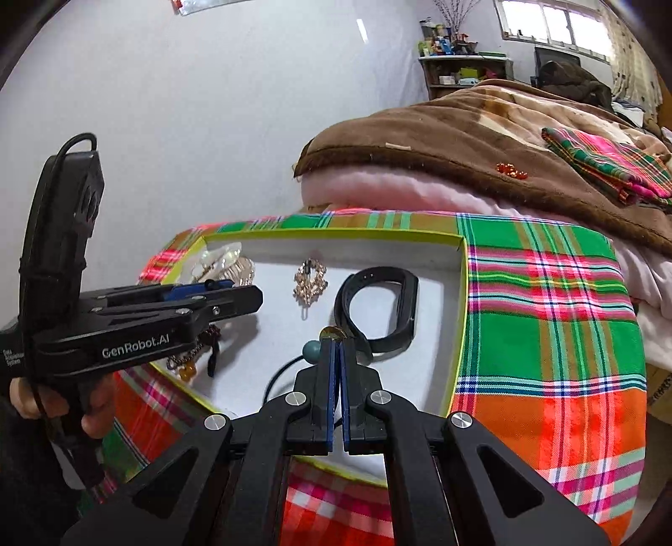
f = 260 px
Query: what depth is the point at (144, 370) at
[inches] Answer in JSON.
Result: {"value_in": 7.8}
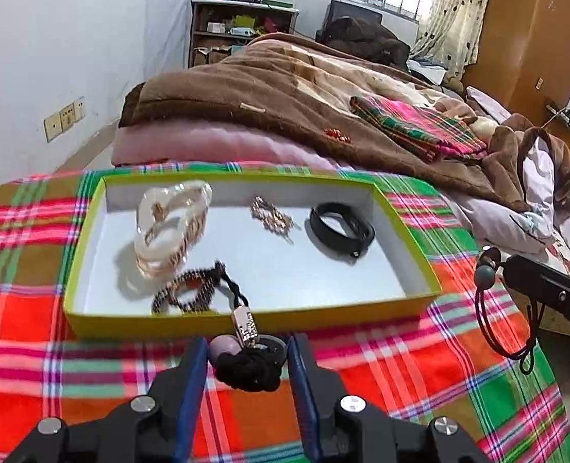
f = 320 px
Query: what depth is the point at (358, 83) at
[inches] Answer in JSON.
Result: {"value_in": 39.9}
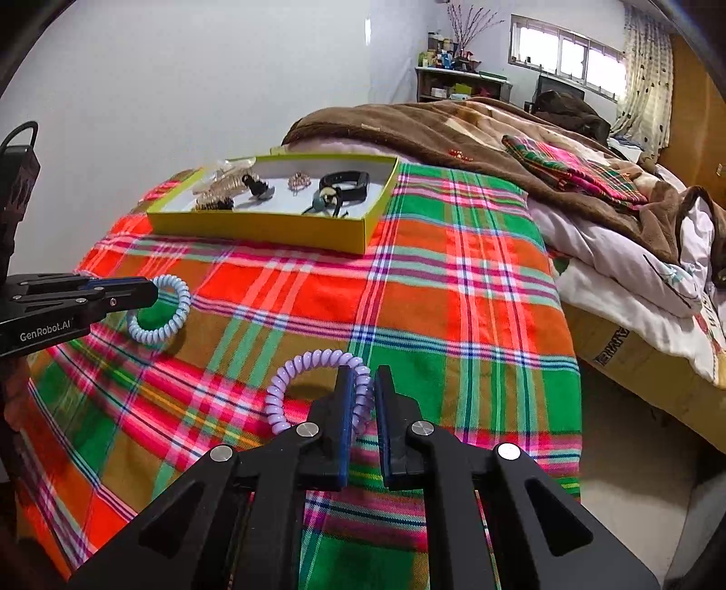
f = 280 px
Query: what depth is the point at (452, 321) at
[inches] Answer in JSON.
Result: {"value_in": 6.7}
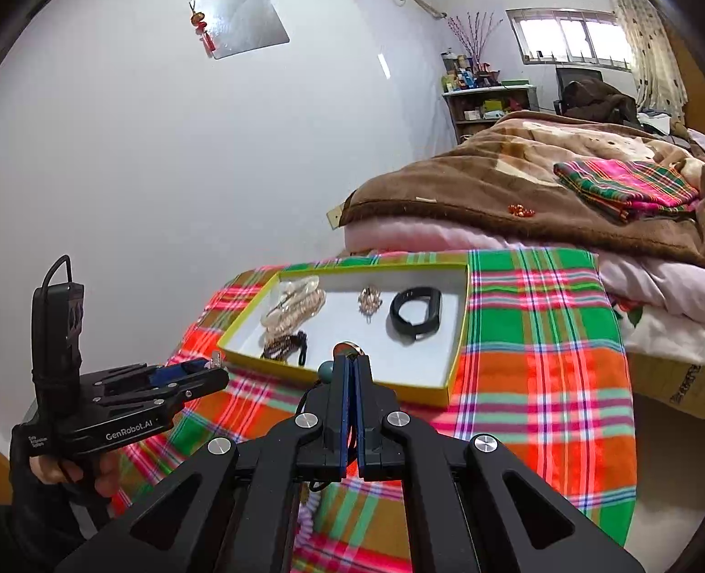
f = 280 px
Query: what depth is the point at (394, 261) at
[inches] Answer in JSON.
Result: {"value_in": 15.0}
